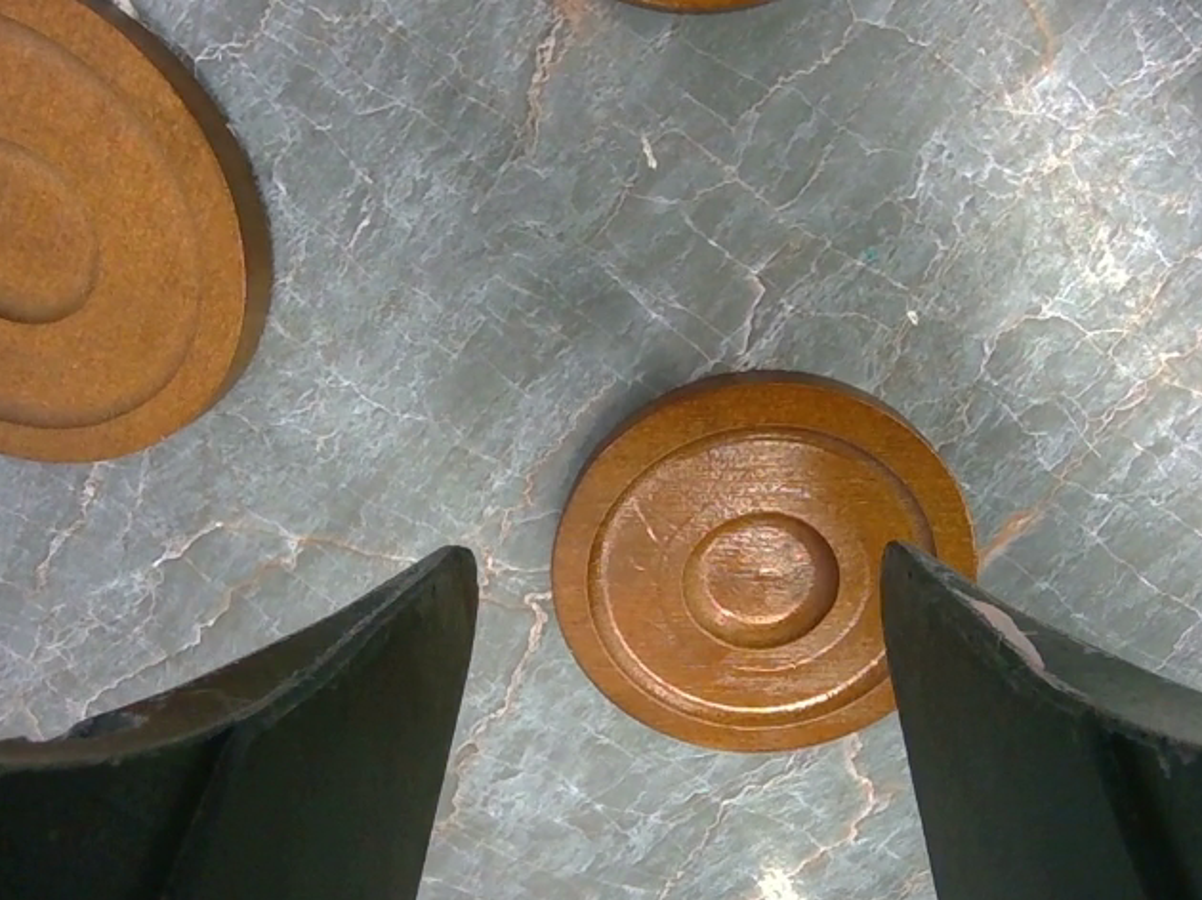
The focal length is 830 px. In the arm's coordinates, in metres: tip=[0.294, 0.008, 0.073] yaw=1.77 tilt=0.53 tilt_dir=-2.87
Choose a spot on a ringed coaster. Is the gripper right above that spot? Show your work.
Ringed coaster: pixel (746, 494)
Going straight down, the gripper lands at: (684, 460)
Offset right in the picture ≈ 0.015 m
Offset up in the picture ≈ -0.009 m
Picture right, in the arm's axes = (cos(yaw), sin(yaw)) = (cos(1.77), sin(1.77)) = (-0.198, 0.980)
Picture up, in the arm's axes = (-sin(yaw), cos(yaw)) = (-0.980, -0.198)
Move = offset right × picture right + offset up × picture up = 0.015 × (-0.198, 0.980) + (-0.009) × (-0.980, -0.198) = (0.006, 0.016) m
Goal = tip + move = (0.294, 0.008) + (0.006, 0.016) = (0.300, 0.024) m
Distance to move = √(0.006² + 0.016²) = 0.017 m
Lined up (within 0.02 m)? 0.017 < 0.02, so yes
